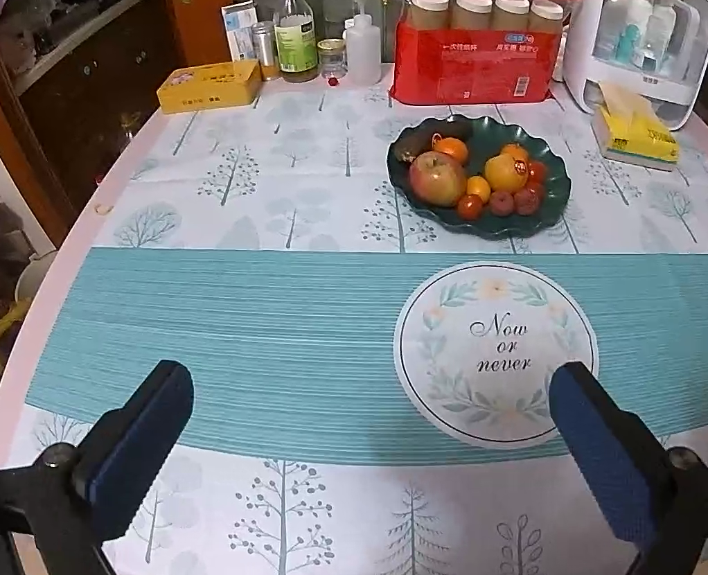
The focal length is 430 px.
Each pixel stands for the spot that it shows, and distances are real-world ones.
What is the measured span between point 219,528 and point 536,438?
0.279 m

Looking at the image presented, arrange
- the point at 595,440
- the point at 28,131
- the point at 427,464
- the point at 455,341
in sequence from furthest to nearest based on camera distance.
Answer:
the point at 28,131 > the point at 455,341 > the point at 427,464 > the point at 595,440

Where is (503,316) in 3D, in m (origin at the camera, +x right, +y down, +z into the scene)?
(0.150, 0.032, 0.412)

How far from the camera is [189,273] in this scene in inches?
18.21

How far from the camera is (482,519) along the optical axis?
29.7 centimetres

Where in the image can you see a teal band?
(231, 316)

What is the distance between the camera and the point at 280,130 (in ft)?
2.076

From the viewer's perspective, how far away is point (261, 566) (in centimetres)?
28.1

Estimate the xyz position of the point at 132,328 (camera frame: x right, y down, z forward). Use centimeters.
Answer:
(-24.1, 4.9, 42.1)

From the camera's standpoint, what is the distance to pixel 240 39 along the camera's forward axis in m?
0.713

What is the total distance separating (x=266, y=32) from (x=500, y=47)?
0.423 metres

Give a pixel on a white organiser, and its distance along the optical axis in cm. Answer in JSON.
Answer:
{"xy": [639, 39], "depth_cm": 55.0}

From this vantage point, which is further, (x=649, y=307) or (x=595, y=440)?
(x=649, y=307)

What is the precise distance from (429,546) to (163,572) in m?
0.219

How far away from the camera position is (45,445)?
0.334m

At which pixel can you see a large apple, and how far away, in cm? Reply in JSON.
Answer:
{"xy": [438, 179], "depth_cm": 45.9}

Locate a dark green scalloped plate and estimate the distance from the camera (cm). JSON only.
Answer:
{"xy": [549, 219], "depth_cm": 46.0}

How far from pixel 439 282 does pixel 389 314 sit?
6.6 centimetres

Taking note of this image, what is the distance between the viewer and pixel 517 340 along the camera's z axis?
394 mm

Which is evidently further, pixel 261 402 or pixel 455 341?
pixel 455 341

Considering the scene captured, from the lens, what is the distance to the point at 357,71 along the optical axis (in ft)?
2.289

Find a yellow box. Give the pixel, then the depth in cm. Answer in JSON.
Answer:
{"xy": [210, 87], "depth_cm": 66.5}
